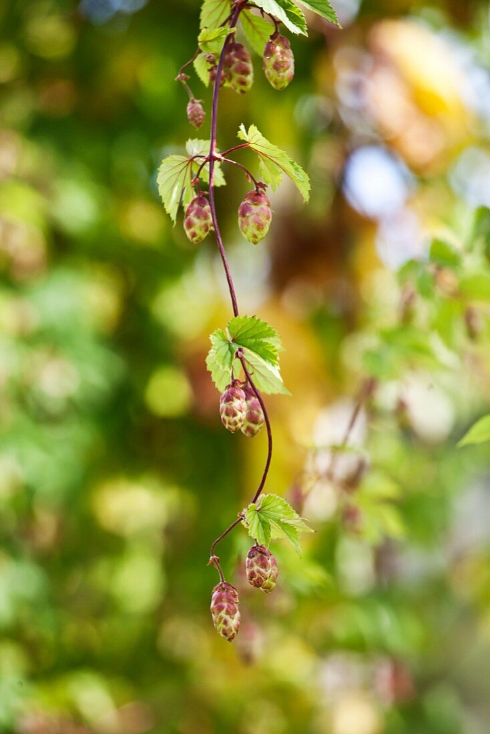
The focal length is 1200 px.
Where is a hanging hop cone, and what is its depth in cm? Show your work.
Location: (225, 610)
Edge pixels: (221, 581), (228, 641)
Size in pixels = √((228 - 221)² + (641 - 581)²) = 60 px
Physical size ≈ 3.2 cm
Distance from the camera = focal length · physical size / size in pixels = 1200 · 3.2 / 60 = 64.0 cm
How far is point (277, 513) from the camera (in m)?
0.67
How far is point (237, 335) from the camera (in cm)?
66.7
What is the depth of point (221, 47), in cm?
67.4
